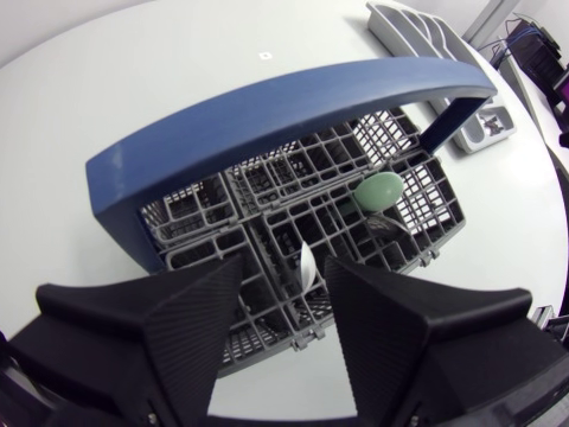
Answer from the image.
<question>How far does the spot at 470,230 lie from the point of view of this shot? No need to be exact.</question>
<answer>Estimated at 13 inches.</answer>
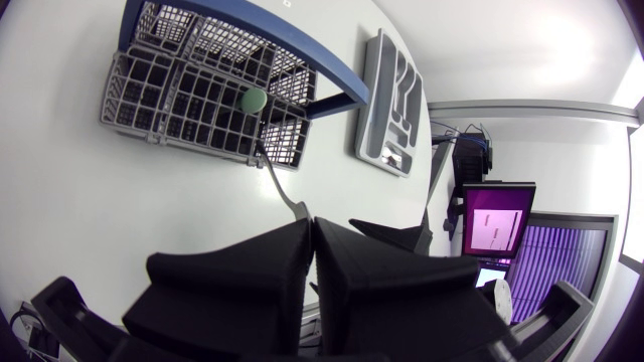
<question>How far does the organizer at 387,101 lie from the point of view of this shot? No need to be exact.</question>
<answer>Estimated at 22 inches.</answer>
